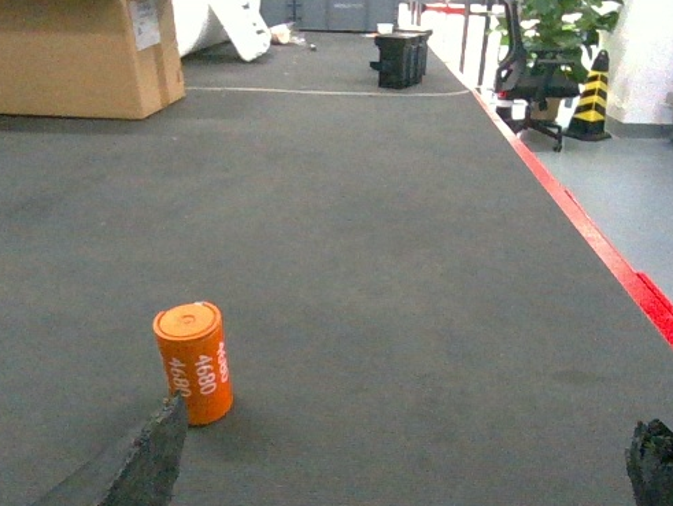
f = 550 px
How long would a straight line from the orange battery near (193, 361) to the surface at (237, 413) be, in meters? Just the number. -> 0.067
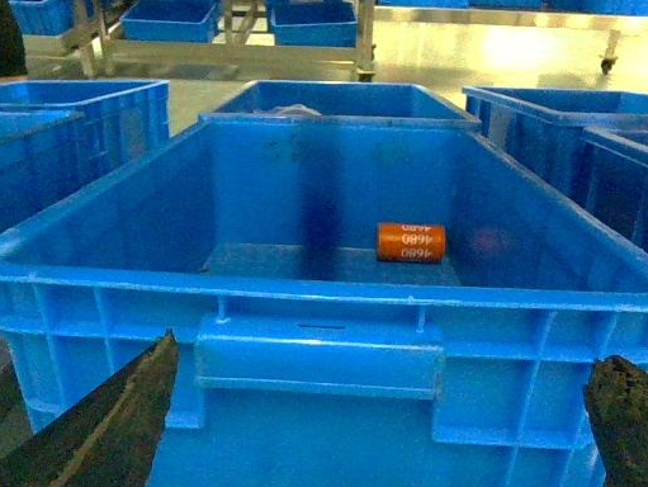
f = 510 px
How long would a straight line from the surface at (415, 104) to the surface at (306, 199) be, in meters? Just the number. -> 0.475
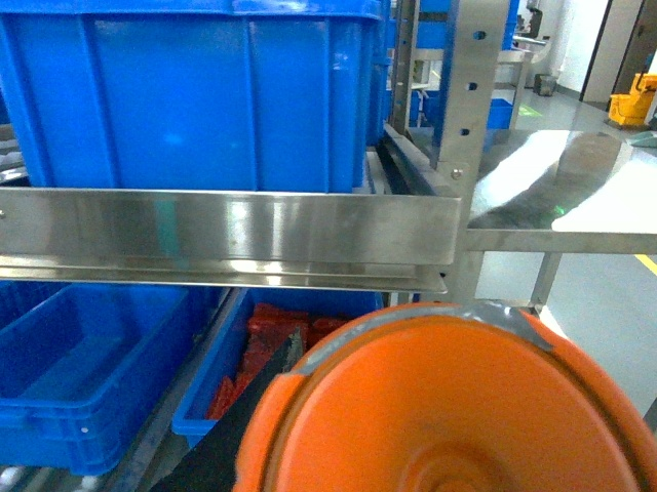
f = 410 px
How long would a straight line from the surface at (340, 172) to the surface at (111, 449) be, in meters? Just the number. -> 0.680
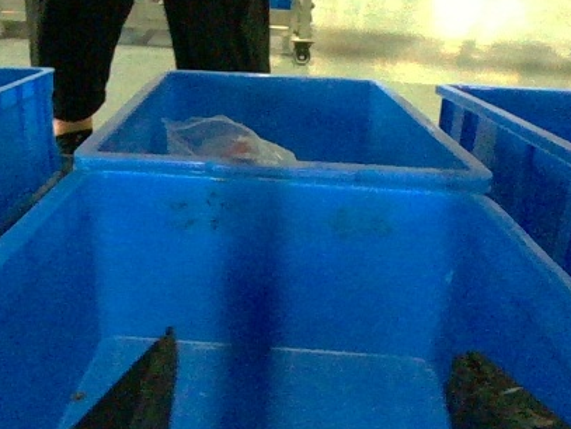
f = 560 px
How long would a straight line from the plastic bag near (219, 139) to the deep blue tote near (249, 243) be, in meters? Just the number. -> 0.272
